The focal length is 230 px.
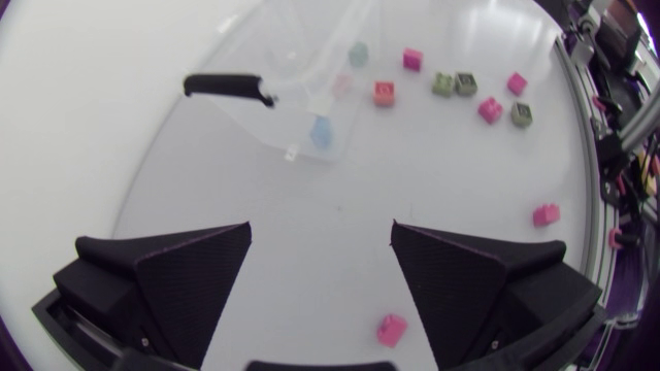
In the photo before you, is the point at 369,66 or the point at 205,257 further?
the point at 369,66

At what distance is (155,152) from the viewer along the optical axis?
17.56 inches

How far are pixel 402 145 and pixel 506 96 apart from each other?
0.23 metres

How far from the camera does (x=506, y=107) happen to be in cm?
28.5

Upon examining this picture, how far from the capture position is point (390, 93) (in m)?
0.33

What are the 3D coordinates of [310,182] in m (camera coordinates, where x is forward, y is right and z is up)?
(0.319, -0.013, -0.020)

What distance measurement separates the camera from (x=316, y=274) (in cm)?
26.7

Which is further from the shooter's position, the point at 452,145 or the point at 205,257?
the point at 452,145

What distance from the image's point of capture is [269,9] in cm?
30.2

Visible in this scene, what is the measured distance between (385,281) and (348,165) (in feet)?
0.52

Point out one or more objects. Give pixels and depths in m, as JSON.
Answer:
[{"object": "black handle", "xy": [229, 85], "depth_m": 0.169}]

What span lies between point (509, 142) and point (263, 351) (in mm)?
458

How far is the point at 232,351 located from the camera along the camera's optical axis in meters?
0.24

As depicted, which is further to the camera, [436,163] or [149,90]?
[149,90]

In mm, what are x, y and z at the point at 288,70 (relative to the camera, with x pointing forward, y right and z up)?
(420, -62, 188)

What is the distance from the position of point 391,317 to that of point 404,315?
2.6 cm

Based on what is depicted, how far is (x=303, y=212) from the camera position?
304 millimetres

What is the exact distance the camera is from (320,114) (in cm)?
21.5
